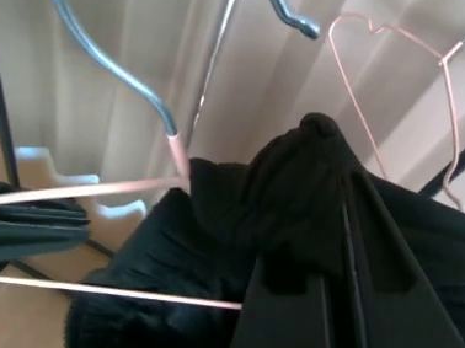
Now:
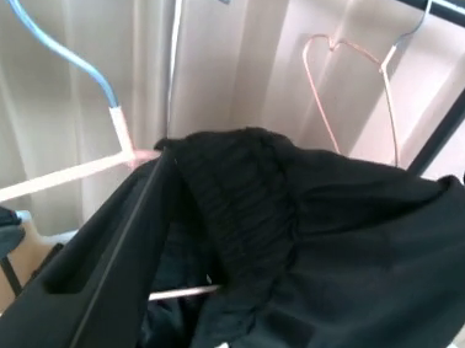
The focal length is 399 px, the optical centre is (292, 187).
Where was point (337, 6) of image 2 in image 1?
[396, 0]
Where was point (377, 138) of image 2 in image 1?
[408, 139]
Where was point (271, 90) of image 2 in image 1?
[315, 73]
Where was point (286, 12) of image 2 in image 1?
out of view
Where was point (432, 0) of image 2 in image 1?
out of view
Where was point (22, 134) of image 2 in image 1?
[60, 75]
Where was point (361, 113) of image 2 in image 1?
[398, 112]
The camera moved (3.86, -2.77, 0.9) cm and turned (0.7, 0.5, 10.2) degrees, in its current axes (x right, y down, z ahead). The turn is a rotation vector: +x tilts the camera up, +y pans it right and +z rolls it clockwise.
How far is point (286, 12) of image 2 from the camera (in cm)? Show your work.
Same point in image 1: out of view, so can't triangulate
Depth ≈ 61.8 cm
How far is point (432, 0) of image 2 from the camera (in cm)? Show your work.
Same point in image 1: out of view, so can't triangulate
Depth ≈ 33.8 cm
